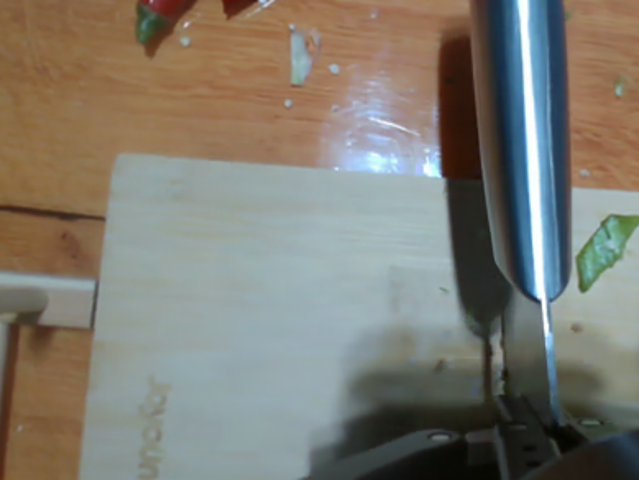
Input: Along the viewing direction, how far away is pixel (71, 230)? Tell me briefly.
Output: Close to 319 millimeters.
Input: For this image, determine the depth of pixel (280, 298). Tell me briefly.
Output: About 290 millimeters.
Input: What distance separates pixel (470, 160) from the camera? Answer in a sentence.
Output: It's about 304 millimeters away.
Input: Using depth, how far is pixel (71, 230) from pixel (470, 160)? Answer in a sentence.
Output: That's roughly 167 millimeters.
